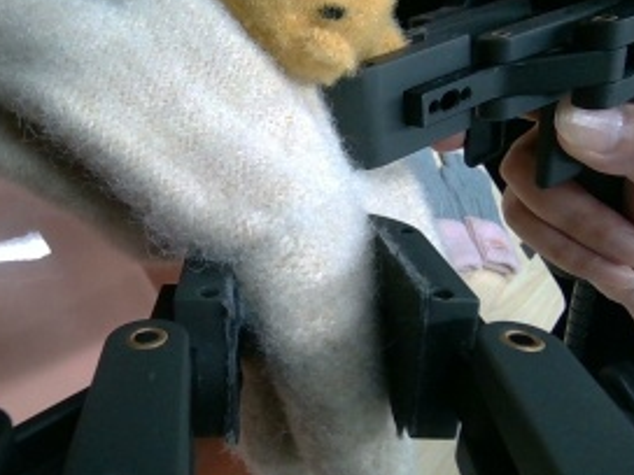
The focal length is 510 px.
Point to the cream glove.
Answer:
(150,145)

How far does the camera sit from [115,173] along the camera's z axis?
0.07 metres

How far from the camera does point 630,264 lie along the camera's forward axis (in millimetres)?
187

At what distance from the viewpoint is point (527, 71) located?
0.12 meters

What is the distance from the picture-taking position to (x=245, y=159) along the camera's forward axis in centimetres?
7.9

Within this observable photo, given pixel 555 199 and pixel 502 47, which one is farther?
pixel 555 199

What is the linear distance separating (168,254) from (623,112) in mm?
126

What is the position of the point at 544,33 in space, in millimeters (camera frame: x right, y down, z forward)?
(53, -48, 124)

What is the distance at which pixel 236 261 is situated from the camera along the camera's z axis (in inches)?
3.26

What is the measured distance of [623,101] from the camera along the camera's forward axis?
0.13 metres

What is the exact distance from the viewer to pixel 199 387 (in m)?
0.07

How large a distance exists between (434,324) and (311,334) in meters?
0.02

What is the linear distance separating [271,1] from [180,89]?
36mm

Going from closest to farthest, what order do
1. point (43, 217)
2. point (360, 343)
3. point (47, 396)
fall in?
point (360, 343) → point (47, 396) → point (43, 217)

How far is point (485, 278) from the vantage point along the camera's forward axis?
54.3 centimetres

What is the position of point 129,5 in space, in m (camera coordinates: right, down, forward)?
(-0.033, -0.041, 0.086)

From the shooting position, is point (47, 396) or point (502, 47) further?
point (47, 396)

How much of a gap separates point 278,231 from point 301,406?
0.099ft
